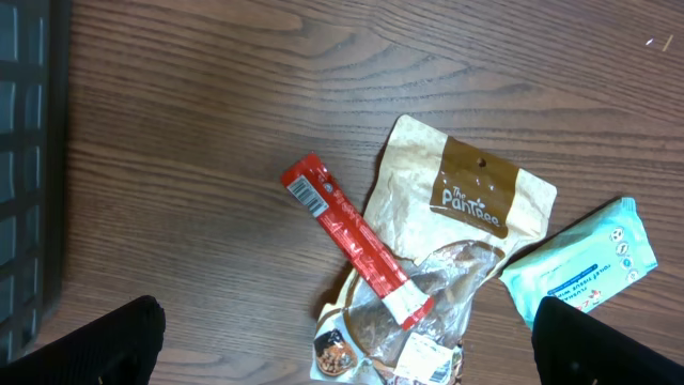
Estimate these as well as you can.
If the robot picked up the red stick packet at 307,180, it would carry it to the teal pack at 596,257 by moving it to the right in the frame.
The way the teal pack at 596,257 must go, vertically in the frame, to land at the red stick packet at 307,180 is up.
